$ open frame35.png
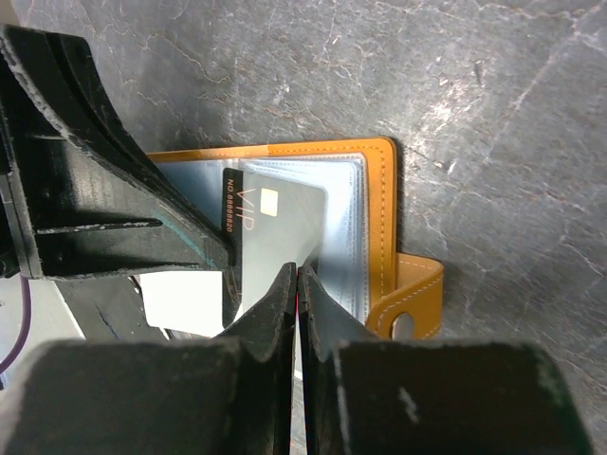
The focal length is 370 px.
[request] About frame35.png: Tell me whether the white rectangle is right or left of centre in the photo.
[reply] Left.
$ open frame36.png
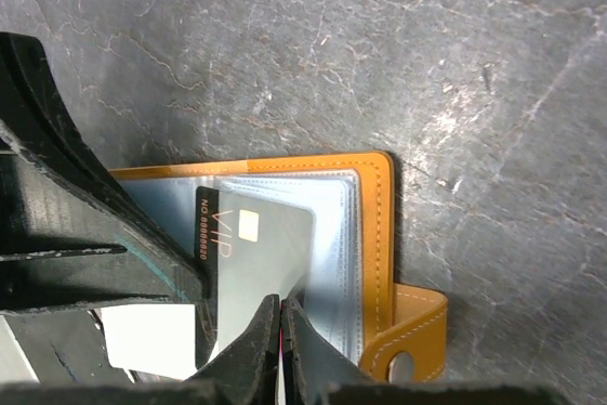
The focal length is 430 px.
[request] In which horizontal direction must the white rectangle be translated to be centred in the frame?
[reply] Right.
